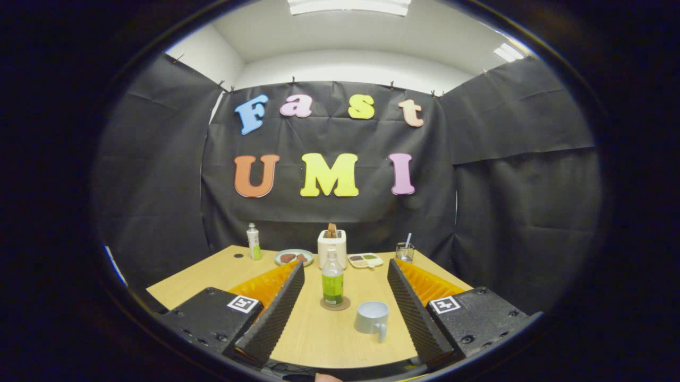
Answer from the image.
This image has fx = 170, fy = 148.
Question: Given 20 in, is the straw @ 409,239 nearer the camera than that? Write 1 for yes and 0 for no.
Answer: 0

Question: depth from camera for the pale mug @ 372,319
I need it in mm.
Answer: 254 mm

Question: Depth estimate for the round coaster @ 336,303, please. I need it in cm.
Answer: 41.0 cm

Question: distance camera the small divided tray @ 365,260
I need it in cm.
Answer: 77.9 cm

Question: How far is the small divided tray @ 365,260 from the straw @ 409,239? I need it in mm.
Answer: 248 mm

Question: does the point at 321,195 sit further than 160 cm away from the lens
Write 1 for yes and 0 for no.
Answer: 0

